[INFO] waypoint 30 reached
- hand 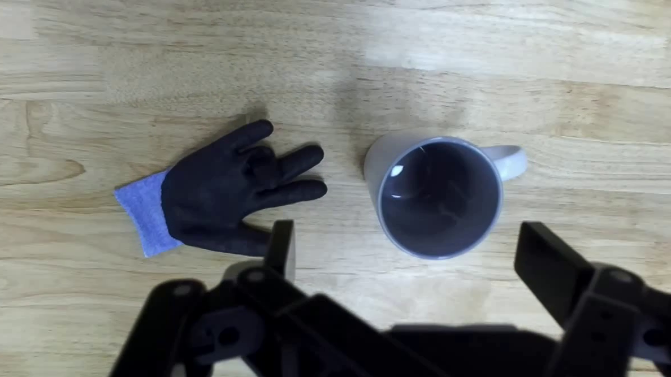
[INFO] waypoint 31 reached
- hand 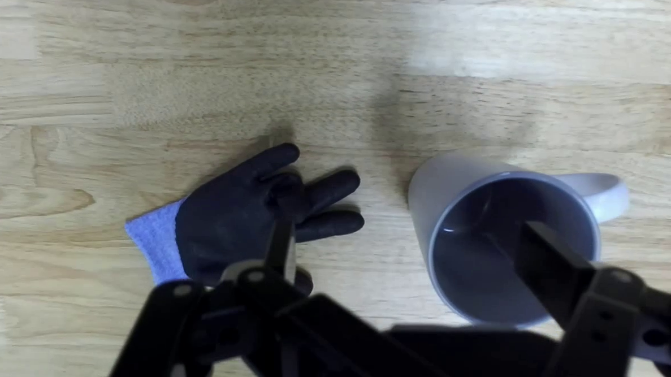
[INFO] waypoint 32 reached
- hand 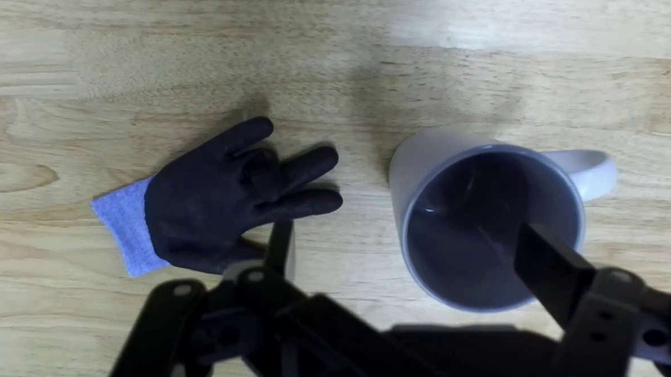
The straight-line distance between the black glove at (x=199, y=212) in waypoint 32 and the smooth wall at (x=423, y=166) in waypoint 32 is 18.6 centimeters.
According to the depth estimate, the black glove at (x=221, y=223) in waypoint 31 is 32.6 centimeters from the camera.
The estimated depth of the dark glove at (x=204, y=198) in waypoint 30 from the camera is 37.8 centimeters.
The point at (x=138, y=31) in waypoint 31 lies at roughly 31.2 centimeters from the camera.
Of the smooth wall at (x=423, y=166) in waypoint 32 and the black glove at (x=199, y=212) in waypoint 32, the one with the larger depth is the black glove.
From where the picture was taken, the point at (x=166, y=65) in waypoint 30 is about 36.5 centimeters away.
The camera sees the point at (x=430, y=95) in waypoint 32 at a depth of 30.2 centimeters.
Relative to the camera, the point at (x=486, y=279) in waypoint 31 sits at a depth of 25.8 centimeters.
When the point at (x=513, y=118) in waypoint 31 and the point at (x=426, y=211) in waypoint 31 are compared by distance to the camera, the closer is the point at (x=426, y=211) in waypoint 31.
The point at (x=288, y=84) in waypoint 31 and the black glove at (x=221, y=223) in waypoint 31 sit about 12.2 centimeters from each other.
